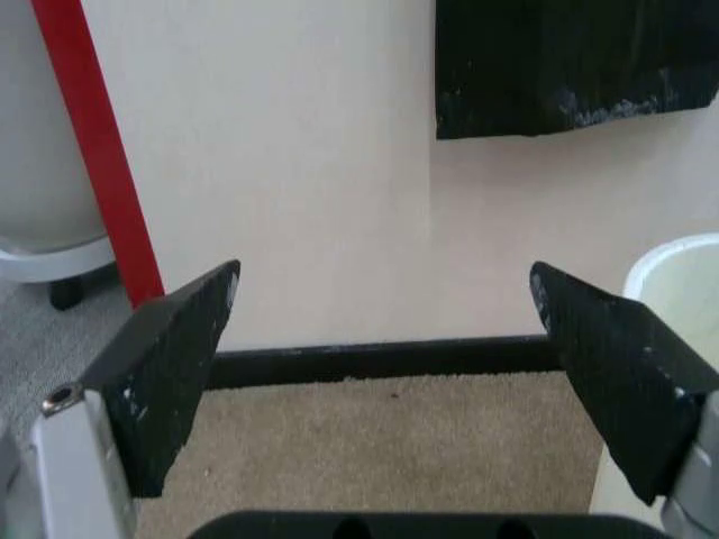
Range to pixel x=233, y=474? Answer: Roughly 48.2 cm.
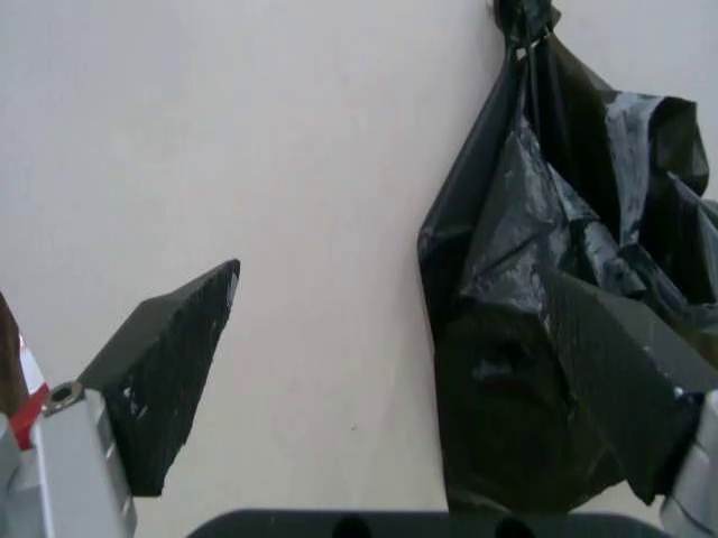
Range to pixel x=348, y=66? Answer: Roughly 34.4 cm.
